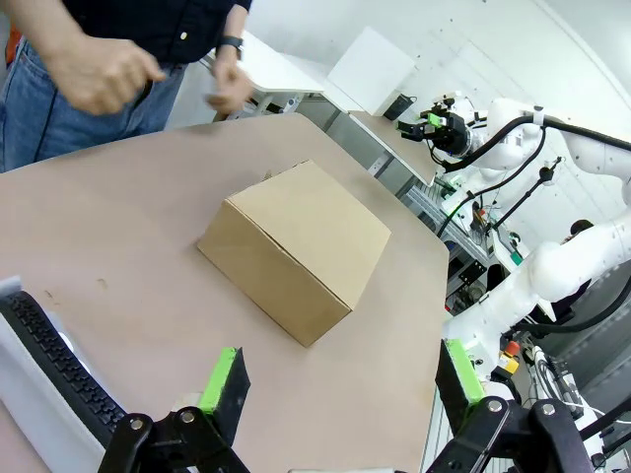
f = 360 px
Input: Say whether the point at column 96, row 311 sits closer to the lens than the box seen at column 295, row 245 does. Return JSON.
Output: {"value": true}
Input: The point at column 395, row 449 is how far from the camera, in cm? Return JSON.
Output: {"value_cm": 37.8}
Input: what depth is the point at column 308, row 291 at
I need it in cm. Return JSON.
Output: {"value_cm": 37.2}
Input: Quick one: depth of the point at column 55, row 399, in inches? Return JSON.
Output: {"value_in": 5.8}
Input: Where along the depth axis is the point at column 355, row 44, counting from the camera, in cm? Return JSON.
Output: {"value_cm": 185.1}
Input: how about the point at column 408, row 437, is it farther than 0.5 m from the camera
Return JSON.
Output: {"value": false}
